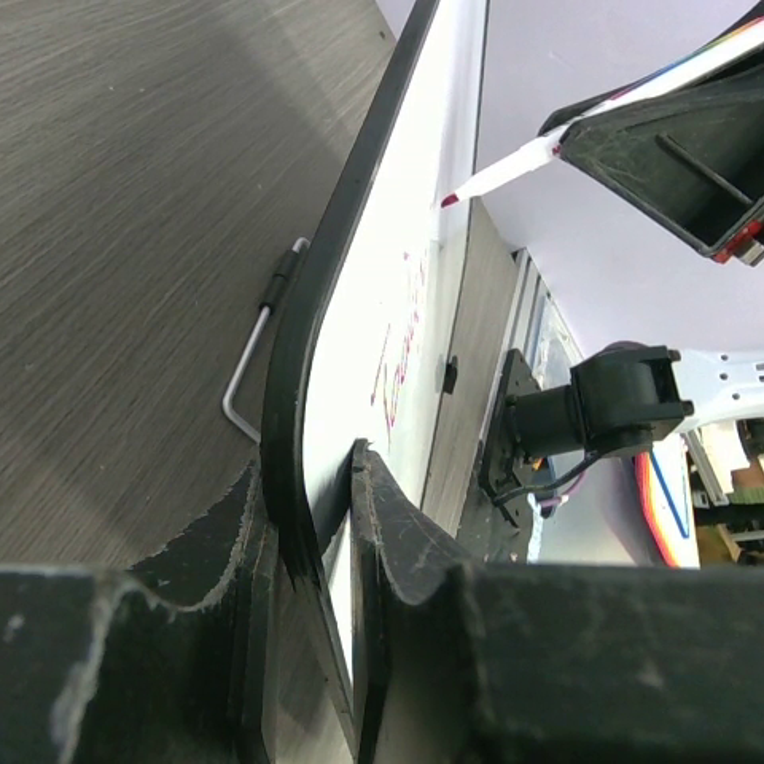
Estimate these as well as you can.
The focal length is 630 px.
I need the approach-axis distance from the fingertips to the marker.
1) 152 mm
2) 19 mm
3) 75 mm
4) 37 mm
1)
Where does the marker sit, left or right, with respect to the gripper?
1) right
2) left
1)
